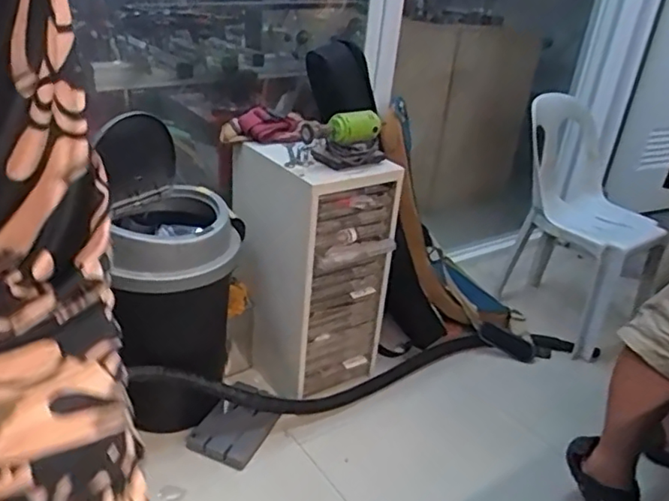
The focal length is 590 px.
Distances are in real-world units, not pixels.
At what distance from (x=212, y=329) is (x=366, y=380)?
0.581 m

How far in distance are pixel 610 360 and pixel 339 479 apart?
116.5 cm

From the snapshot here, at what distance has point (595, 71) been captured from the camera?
231.7cm

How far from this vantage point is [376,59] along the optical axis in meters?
1.789

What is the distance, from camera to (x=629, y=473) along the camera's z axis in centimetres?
152.2

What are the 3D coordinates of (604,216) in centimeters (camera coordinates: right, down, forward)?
(100.1, -12.7, 224.5)

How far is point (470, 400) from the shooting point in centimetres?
189.8

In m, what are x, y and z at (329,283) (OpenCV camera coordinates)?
(-0.014, 0.086, 1.544)

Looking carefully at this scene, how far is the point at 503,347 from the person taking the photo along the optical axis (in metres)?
2.062

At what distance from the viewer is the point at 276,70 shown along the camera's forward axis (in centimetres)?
213.4

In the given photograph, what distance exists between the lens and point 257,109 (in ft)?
5.301

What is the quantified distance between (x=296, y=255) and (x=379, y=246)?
233 mm

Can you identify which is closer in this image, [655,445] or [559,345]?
[655,445]

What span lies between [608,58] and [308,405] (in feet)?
5.331

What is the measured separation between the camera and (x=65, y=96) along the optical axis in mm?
271

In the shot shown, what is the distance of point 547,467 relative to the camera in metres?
1.673

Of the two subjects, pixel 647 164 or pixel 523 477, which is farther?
pixel 647 164

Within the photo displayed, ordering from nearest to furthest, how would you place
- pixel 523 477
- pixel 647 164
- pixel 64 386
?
pixel 64 386 → pixel 523 477 → pixel 647 164

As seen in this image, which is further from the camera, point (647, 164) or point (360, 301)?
point (647, 164)

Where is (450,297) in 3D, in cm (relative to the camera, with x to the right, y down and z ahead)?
(39.5, 16.1, 204.2)

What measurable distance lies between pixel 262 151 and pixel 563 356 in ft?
4.255

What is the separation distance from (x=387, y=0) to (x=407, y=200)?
0.593 meters

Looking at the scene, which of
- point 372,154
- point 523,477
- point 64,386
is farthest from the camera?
point 523,477
